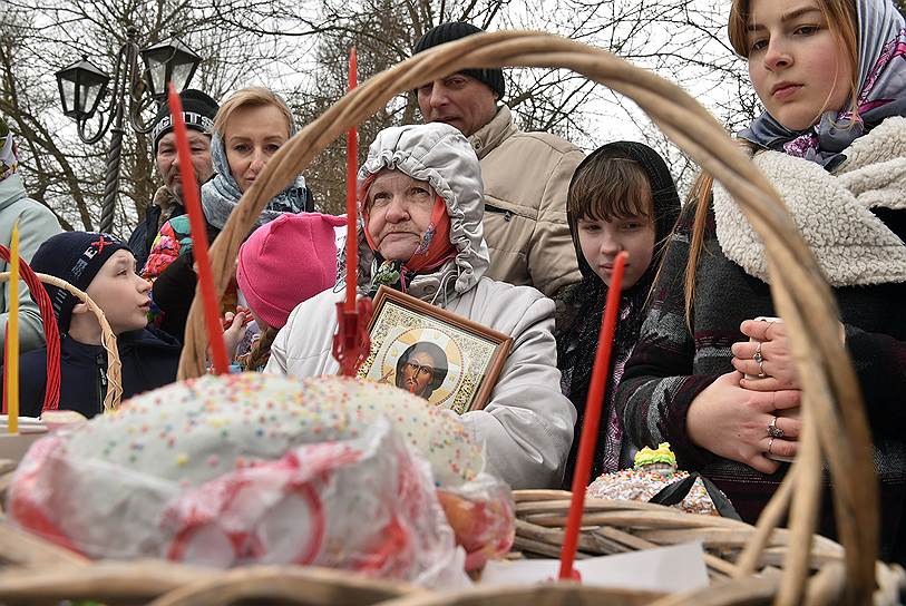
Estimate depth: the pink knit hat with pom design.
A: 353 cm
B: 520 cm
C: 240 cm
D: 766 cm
C
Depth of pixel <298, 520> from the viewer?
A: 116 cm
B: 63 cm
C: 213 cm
A
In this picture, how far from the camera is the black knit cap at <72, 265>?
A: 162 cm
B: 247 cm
B
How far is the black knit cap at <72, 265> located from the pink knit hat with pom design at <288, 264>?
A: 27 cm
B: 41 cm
B
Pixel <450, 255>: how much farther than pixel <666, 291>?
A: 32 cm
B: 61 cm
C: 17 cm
A
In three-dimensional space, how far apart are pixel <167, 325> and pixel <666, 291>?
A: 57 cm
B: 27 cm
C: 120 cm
C
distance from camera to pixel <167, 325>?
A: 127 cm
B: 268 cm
B
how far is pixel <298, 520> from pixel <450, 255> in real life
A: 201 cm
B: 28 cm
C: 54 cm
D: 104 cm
D
